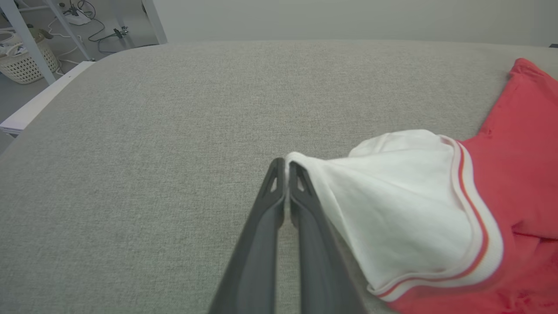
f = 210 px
### Estimate how far from the lens the white sleeve near <392, 209> is. Report lengths in inches.
It's 4.0 inches away.

### Tell me the distance from the viewpoint to pixel <72, 187>. Report lengths in inches.
Its depth is about 7.4 inches.

### What's the camera depth reading for pixel <167, 281>, in inches?
Pixel <167, 281> sits about 5.7 inches away.

### Find the real distance, not the image one, between the white sleeve near <392, 209> and pixel <167, 281>. Report lengths in inches.
~6.0 inches

### Would you say pixel <44, 143> sits under 20 inches away from the camera?
Yes

### what depth is pixel <373, 117> at
Report lengths in inches.
Its depth is about 9.1 inches.

### Of the two, pixel <367, 121> and pixel <425, 51>, which one is farther back?
Pixel <425, 51> is further.

### Along the viewing direction, how far away is pixel <241, 96>, in inches?
Estimated at 10.1 inches.

